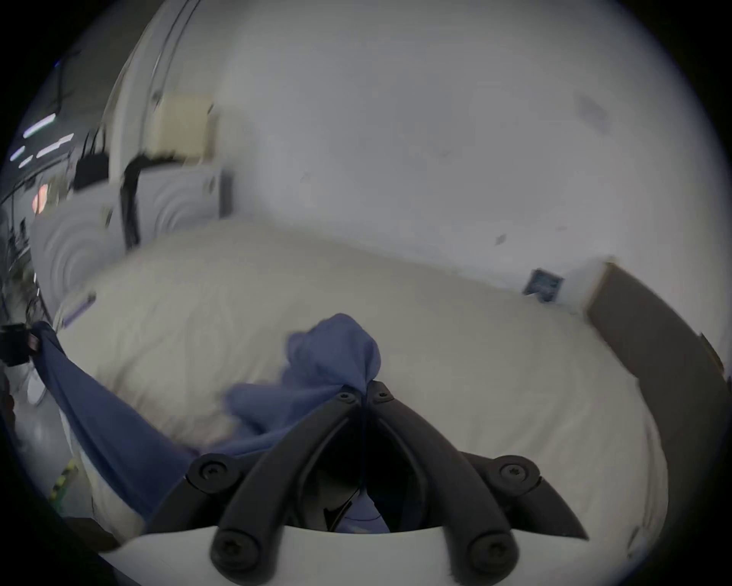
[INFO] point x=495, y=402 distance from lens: 33.1 centimeters
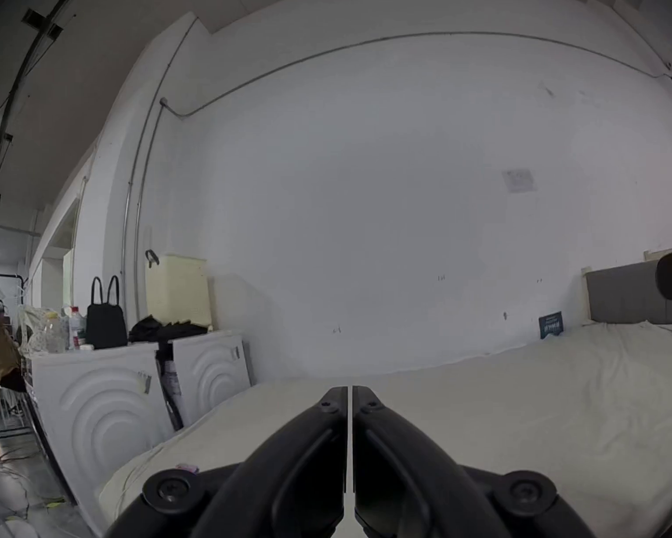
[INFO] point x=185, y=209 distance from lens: 195.3 centimeters
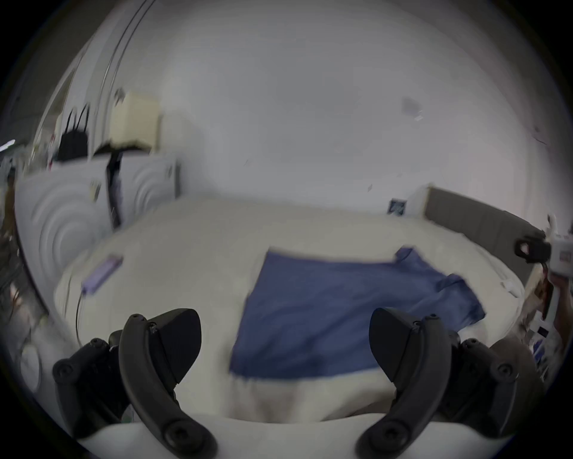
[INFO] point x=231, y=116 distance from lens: 105.3 centimeters
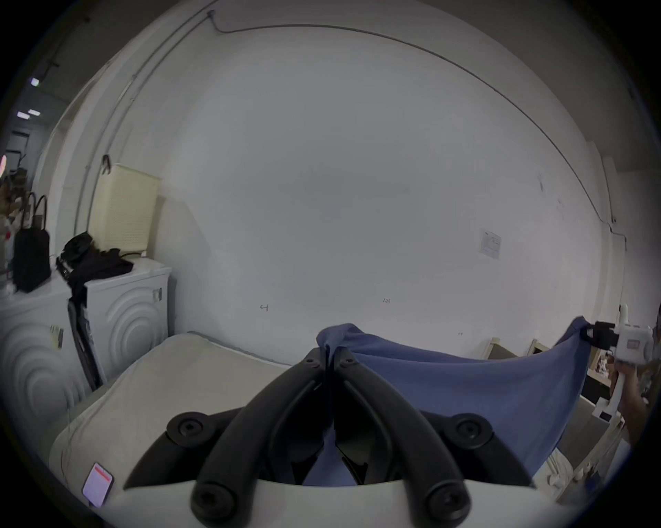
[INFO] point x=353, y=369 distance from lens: 8.4 centimeters
